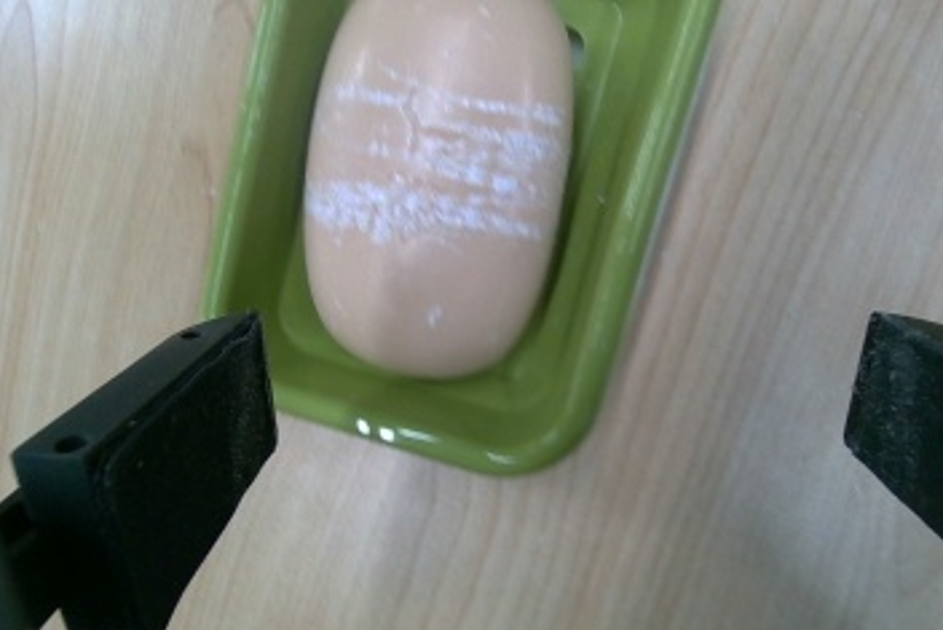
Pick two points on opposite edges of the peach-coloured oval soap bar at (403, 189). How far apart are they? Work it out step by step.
Physical size ≈ 5.5 cm
Edges: (306, 189), (561, 189)
Apparent size = 561 - 306 = 255 px
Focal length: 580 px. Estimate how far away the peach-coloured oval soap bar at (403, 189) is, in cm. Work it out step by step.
Distance from the camera = focal length · physical size / apparent size = 580 · 5.5 / 255 = 12.5 cm
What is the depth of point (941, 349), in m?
0.076
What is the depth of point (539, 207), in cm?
12.2
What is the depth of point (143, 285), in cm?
17.1
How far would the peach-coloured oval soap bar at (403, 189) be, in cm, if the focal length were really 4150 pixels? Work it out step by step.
Distance from the camera = focal length · physical size / apparent size = 4150 · 5.5 / 255 = 89.5 cm
